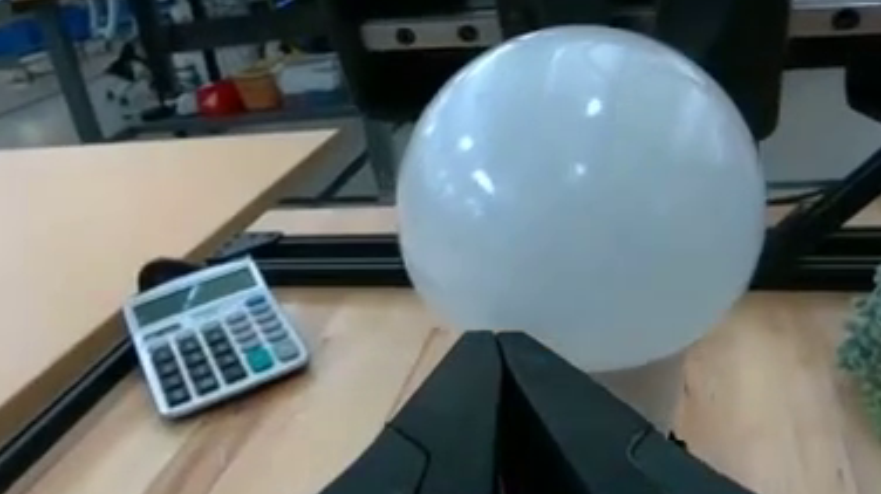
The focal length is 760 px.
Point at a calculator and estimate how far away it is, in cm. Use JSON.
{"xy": [216, 340], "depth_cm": 61.9}
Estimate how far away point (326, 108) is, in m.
2.94
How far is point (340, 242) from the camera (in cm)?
77.9
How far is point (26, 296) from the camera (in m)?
0.80
